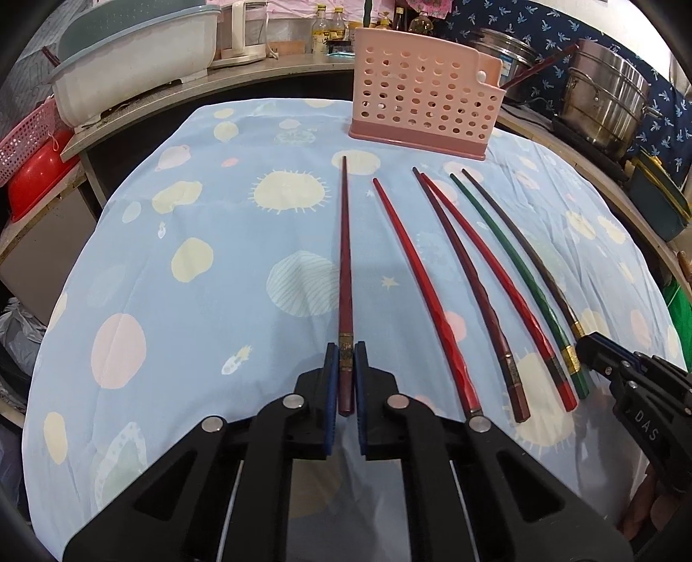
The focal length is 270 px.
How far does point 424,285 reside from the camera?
0.159 m

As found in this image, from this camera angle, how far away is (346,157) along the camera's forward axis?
10.16 inches

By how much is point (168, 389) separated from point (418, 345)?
0.134 metres

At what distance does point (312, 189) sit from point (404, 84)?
0.568ft

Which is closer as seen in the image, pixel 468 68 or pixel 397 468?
pixel 397 468

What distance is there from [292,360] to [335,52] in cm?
103.5

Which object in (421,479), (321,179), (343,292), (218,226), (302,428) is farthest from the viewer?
(321,179)

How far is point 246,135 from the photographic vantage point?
28.5 cm

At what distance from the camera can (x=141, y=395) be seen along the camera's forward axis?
0.325 feet

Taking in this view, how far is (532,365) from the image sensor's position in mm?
129

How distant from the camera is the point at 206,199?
20.0cm

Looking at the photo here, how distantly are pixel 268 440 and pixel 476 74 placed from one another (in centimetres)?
35.3

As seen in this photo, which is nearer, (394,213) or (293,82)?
(394,213)

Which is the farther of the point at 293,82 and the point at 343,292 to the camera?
the point at 293,82

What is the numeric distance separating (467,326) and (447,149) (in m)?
0.250

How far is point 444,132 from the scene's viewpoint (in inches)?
10.82

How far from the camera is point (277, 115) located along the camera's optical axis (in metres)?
0.329

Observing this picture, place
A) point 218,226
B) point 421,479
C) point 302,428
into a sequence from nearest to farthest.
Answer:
point 421,479
point 302,428
point 218,226

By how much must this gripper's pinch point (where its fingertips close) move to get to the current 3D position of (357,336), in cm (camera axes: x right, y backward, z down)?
(0.7, -0.7, -0.6)

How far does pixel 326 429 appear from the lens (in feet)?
0.233

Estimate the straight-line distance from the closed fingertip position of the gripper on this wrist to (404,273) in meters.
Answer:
0.065

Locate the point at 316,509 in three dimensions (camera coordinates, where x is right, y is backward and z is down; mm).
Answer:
(-12, -81, 96)

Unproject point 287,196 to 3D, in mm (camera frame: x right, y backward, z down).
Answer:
(-48, -209, -70)

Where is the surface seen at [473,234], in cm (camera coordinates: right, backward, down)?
(10.1, -19.2, -3.7)

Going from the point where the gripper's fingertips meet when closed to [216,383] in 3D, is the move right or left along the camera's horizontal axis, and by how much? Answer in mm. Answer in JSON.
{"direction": "left", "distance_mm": 63}

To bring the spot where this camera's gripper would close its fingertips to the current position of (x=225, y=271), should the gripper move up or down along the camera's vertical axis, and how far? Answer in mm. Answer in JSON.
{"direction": "up", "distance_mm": 41}

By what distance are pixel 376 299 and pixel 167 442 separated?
0.453 feet
